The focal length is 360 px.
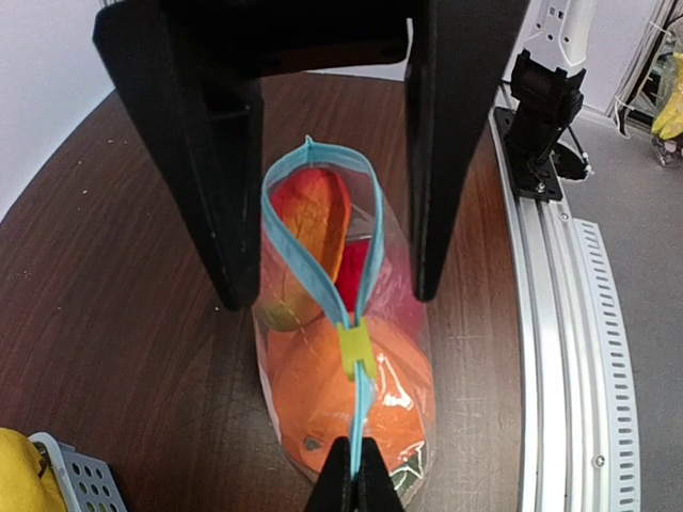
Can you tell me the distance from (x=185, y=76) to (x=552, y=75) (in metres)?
0.394

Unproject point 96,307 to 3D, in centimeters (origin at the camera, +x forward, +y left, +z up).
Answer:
(29.9, 25.6, -4.2)

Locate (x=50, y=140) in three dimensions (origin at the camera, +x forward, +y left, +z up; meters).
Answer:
(0.457, 0.532, 0.224)

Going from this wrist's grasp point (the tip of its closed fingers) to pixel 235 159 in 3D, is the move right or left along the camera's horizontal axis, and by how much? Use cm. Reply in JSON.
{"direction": "left", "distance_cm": 3.4}

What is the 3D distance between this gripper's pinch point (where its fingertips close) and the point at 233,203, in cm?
7.8

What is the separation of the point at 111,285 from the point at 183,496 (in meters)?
0.220

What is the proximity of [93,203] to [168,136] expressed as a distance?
436 millimetres

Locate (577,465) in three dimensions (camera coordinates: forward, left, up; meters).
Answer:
(0.227, -0.190, -0.166)

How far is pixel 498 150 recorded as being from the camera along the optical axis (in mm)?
446

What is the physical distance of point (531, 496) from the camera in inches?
8.55

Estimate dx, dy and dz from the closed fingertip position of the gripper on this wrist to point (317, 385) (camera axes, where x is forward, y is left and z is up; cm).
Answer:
(3.2, 1.3, 1.0)

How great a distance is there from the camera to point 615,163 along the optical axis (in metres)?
0.456

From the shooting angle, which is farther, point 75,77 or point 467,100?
point 75,77

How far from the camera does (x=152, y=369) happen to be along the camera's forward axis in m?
0.270

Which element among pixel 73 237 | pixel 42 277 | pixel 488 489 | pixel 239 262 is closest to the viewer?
pixel 239 262

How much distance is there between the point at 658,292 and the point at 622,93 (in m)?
0.420

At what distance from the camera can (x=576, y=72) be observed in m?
0.302

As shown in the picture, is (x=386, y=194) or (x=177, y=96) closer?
(x=177, y=96)

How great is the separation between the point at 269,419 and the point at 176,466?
0.086 metres

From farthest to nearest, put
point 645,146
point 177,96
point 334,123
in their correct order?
point 645,146 > point 334,123 > point 177,96

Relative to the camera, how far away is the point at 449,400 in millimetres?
265

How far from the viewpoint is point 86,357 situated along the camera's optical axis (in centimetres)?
26.9

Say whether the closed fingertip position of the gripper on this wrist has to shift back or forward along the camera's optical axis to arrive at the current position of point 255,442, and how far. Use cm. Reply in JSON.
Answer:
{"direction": "forward", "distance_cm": 15.0}

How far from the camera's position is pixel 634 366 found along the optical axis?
27.4 centimetres

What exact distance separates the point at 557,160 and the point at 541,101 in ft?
0.416

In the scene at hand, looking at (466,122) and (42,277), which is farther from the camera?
(42,277)

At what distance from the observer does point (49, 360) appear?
263 millimetres
